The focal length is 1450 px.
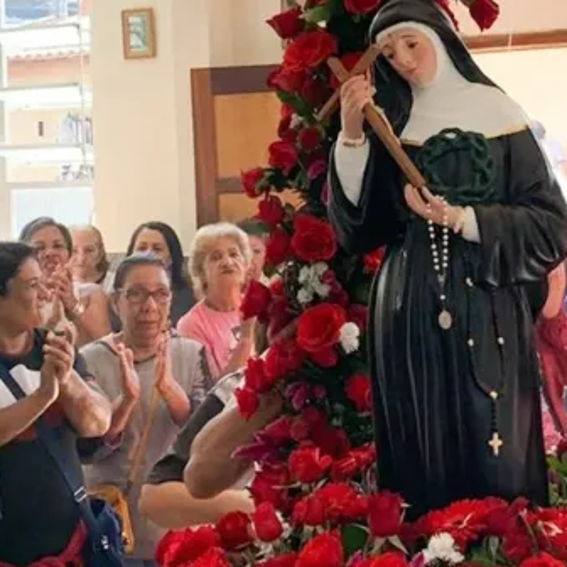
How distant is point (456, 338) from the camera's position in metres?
1.88

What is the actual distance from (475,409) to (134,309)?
2122mm

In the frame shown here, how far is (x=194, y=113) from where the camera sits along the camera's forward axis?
702cm

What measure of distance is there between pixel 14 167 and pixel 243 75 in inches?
79.1

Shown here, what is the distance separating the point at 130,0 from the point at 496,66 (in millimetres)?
1984

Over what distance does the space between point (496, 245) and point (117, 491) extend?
6.67 ft

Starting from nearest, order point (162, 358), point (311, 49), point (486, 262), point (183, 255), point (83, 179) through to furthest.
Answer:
point (486, 262)
point (311, 49)
point (162, 358)
point (183, 255)
point (83, 179)

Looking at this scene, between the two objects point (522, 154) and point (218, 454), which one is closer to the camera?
point (522, 154)

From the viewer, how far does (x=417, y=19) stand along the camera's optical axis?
1.98 meters

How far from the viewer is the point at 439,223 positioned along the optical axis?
73.5 inches

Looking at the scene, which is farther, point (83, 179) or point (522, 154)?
point (83, 179)

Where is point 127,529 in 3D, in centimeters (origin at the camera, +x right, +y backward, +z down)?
(-39, -365, 62)

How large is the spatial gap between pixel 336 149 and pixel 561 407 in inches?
25.0

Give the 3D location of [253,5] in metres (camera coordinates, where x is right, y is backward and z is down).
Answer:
(-0.14, -7.26, -1.37)

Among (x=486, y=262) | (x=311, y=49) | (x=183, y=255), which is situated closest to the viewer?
(x=486, y=262)

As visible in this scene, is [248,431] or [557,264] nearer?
[557,264]

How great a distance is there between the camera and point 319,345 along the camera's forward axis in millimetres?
2191

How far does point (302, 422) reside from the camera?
2.26 meters

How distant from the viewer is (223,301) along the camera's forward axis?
167 inches

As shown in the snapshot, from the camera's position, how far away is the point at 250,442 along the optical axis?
2.32 metres

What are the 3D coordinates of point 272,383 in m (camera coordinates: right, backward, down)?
(-0.02, -2.29, 0.16)

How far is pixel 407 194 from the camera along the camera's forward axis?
1885mm

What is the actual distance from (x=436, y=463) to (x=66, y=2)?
673 cm
